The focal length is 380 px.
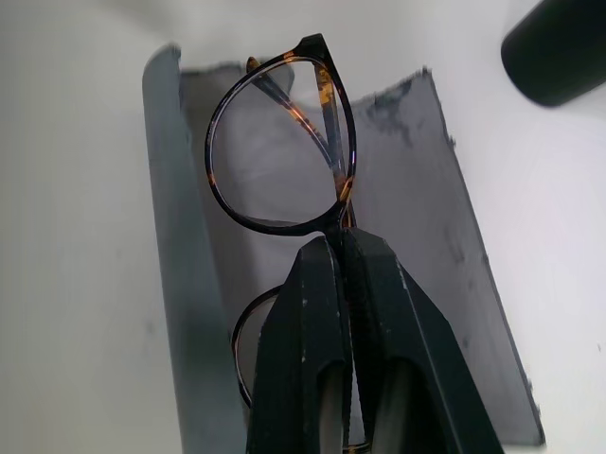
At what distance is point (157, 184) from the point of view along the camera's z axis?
0.447 feet

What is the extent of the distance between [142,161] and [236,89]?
0.144 ft

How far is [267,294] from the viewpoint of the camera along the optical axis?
0.469 ft

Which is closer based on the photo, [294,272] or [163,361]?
[294,272]

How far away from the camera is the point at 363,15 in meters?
0.206

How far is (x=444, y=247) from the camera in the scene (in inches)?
7.05

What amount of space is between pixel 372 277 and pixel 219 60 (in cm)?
13.1

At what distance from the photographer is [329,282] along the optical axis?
0.238 ft

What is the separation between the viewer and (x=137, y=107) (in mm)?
143

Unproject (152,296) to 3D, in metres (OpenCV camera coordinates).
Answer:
(-0.050, 0.024, 0.128)

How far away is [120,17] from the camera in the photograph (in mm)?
152

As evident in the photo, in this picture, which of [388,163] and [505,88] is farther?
[505,88]

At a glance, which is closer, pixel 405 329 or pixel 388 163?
pixel 405 329

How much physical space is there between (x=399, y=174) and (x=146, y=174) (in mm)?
115

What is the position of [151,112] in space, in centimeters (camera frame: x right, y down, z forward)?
(-5.7, -4.4, 14.3)

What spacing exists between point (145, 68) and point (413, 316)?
14.1 cm

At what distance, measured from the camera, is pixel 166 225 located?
0.131 m

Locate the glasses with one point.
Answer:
[284,152]
